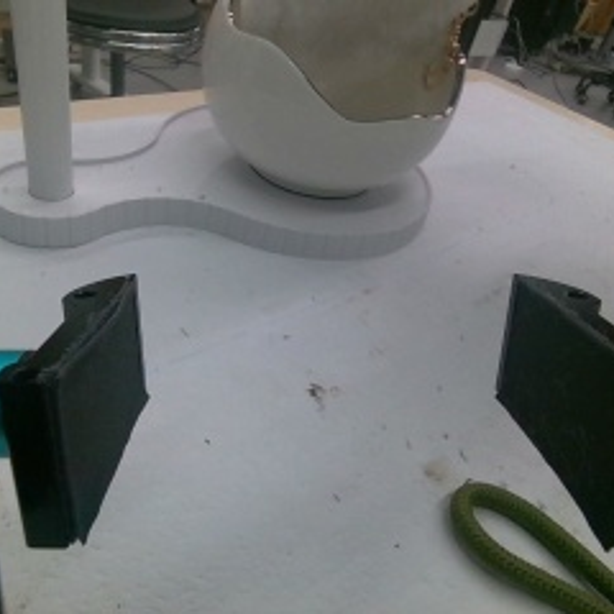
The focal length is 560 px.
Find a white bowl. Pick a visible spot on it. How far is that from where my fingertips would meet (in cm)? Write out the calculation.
Where the fingertips would meet: pixel (324, 338), depth ≈ 11.2 cm
White bowl: pixel (328, 157), depth ≈ 26.3 cm
Ahead = object depth - fingertip depth = 26.3 - 11.2 = 15.1 cm
Right of the fingertips ≈ 1.6 cm
Down from the fingertips ≈ -7.7 cm
Distance = √(ahead² + right² + down²) = √(15.1² + 1.6² + (-7.7)²) = 17.0 cm
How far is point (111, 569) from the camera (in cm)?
14.7
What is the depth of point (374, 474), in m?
0.188
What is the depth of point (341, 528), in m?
0.170
